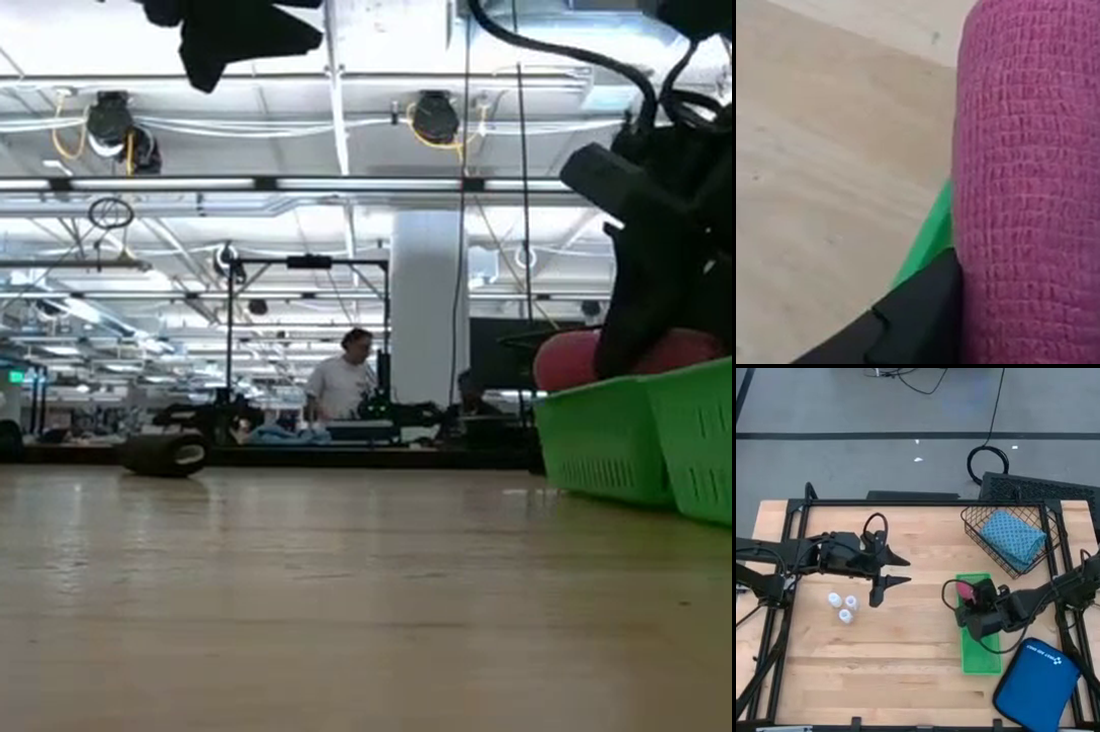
Looking through the camera, the pink roll at column 1043, row 191 is about 8.4 cm away.
The z-distance from the camera to the surface at column 850, row 296 is 18.6 cm.
A straight line from the pink roll at column 1043, row 191 to the surface at column 1097, row 150 would be 1.3 cm long.
When the surface at column 1049, row 0 and the surface at column 762, row 252 are compared by distance to the camera, the closer is the surface at column 1049, row 0.
From the viewpoint of this photo, the surface at column 844, row 46 is 23.0 cm away.
The camera is separated from the surface at column 1070, row 145 by 8.5 cm.
